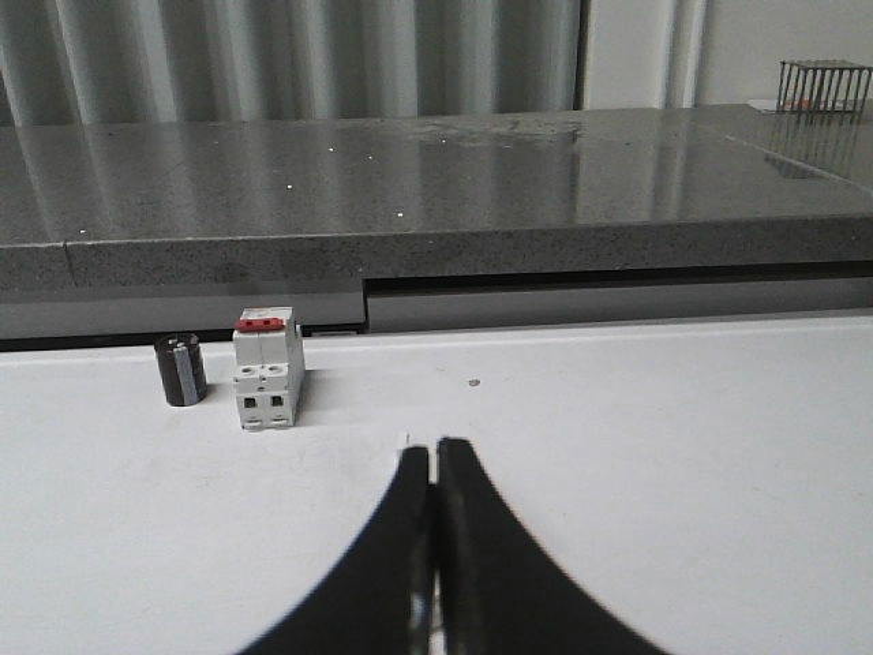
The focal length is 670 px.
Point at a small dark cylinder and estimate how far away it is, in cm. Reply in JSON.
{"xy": [180, 360], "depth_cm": 47.5}
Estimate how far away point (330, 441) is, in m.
0.446
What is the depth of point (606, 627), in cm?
6.4
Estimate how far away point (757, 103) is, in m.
1.130
